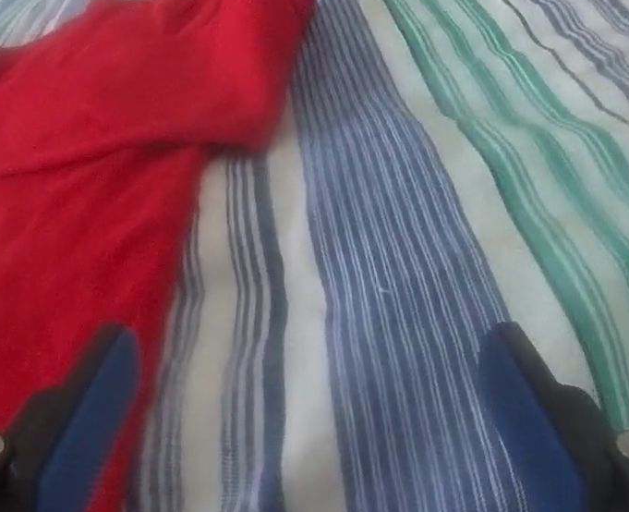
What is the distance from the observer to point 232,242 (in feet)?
0.662

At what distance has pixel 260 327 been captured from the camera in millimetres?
171

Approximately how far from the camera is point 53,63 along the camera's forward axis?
349 mm

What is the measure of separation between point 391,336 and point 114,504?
0.088 m

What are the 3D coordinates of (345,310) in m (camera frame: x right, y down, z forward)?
(0.009, 0.016, 0.167)

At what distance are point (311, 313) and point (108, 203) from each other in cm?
10.6

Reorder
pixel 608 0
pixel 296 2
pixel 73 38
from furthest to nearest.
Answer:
pixel 73 38 > pixel 296 2 > pixel 608 0

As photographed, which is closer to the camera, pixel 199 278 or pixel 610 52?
pixel 199 278

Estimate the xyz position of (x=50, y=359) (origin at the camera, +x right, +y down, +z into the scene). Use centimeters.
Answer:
(-8.5, 3.6, 16.9)

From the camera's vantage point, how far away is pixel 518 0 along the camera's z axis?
0.895 feet

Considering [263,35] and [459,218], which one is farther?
[263,35]

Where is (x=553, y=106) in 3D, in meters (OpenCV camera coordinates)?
(0.101, -0.060, 0.216)

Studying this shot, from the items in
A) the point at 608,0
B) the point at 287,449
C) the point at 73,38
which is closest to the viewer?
the point at 287,449

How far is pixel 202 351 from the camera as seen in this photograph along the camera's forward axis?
0.169m

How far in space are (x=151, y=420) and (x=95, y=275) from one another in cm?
6.6

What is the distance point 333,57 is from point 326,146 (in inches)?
3.02

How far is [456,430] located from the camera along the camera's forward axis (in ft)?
0.433

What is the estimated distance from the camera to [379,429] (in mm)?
138

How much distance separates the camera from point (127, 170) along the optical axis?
0.235 metres

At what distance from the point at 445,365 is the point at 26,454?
10.5 cm

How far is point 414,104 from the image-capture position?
0.789 ft

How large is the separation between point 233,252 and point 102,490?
9.5 centimetres

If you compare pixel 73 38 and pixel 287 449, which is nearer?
pixel 287 449
